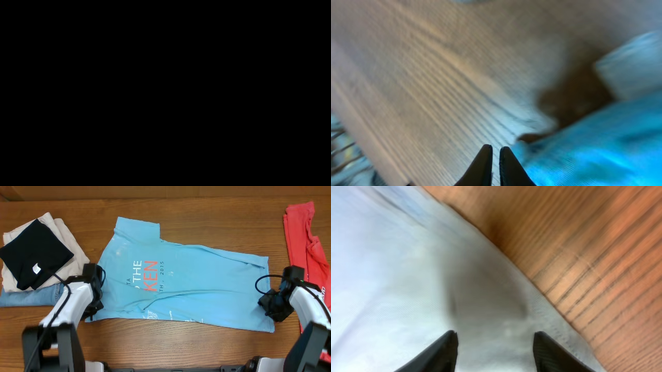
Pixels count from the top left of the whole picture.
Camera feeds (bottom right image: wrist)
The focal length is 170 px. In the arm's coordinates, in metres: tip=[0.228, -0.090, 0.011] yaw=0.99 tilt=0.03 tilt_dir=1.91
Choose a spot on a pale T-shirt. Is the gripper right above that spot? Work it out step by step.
Pale T-shirt: pixel (408, 279)
Spot straight below the gripper: (494, 317)
Error right in the image: about -0.054 m
Error up in the image: about 0.028 m
Image right, in the arm's axes = (cos(yaw), sin(yaw)) = (cos(0.99), sin(0.99)) = (0.549, 0.836)
Image up, in the arm's axes = (-sin(yaw), cos(yaw)) = (-0.836, 0.549)
Move = error right * image right + error up * image up = -0.054 * (0.549, 0.836) + 0.028 * (-0.836, 0.549) = (-0.053, -0.030) m
Target = tip + move = (0.228, -0.090) + (-0.053, -0.030) = (0.175, -0.120) m
Distance to move = sqrt((-0.053)^2 + (-0.030)^2) = 0.061 m
Lined up (within 0.02 m)? 0.061 >= 0.02, so no
